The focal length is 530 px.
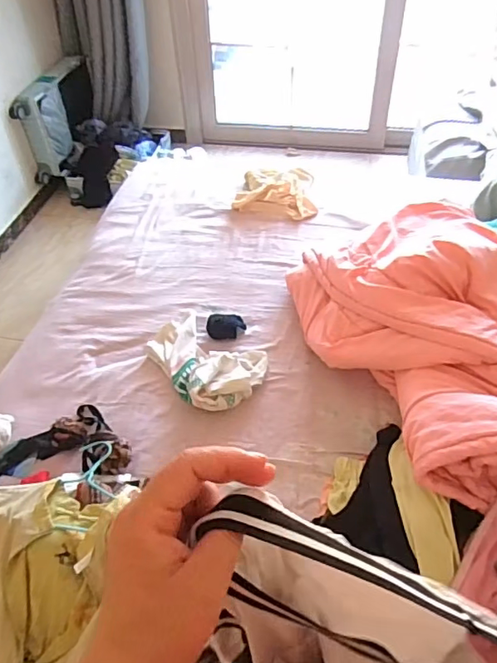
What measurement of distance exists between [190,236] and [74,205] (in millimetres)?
1072

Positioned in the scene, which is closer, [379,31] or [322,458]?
[322,458]

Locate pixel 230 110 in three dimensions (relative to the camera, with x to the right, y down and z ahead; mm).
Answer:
(-89, -1101, 2624)

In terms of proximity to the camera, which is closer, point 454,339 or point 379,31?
point 454,339

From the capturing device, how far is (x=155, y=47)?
7.736 ft

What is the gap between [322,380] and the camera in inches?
46.19

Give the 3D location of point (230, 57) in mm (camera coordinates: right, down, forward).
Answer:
(-83, -1273, 2452)

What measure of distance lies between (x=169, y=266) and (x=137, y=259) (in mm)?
106

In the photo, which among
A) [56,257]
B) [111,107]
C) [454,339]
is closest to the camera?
[454,339]

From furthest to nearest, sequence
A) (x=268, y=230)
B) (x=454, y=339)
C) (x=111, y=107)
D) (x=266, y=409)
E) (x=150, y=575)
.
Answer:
1. (x=111, y=107)
2. (x=268, y=230)
3. (x=266, y=409)
4. (x=454, y=339)
5. (x=150, y=575)

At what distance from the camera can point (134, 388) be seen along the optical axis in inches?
46.26

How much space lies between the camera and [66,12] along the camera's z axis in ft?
7.482

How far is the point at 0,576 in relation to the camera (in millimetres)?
835

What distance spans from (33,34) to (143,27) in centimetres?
45.4

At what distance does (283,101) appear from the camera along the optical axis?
2581 millimetres

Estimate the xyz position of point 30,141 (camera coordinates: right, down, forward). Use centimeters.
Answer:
(-91.4, -79.8, 220.8)

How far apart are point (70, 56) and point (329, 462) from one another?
222.8cm

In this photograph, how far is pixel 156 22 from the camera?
2.292 metres

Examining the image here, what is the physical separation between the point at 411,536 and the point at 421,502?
5.7 cm

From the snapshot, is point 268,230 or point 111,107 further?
point 111,107

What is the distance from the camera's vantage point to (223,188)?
5.526 feet

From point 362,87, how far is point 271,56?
1.479 feet

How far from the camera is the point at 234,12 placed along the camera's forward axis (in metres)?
2.310
